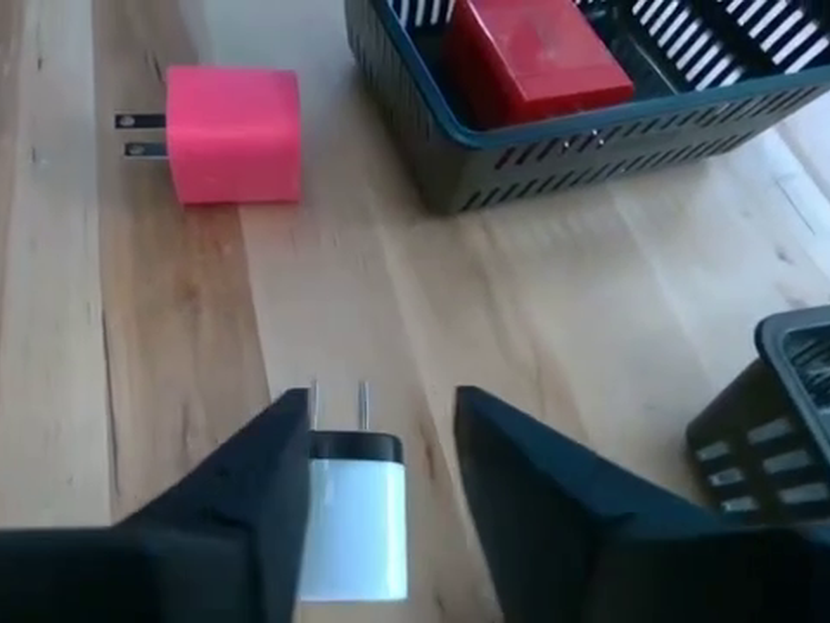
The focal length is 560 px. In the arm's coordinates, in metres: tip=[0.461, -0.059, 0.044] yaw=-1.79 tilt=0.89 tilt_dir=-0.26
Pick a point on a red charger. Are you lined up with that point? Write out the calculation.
Red charger: pixel (538, 70)
Spot straight below the gripper: (382, 434)
Error right in the picture ≈ 0.056 m
Error up in the picture ≈ 0.125 m
Picture right, in the arm's axes = (cos(yaw), sin(yaw)) = (cos(-1.79), sin(-1.79)) = (-0.217, -0.976)
Picture up, in the arm's axes = (-sin(yaw), cos(yaw)) = (0.976, -0.217)
Move = error right · picture right + error up · picture up = 0.056 · (-0.217, -0.976) + 0.125 · (0.976, -0.217) = (0.110, -0.082) m
Goal = tip + move = (0.461, -0.059) + (0.110, -0.082) = (0.571, -0.141) m
Length of the move = √(0.110² + (-0.082)²) = 0.137 m
Lined up (within 0.02 m)? 0.137 ≥ 0.02, so no
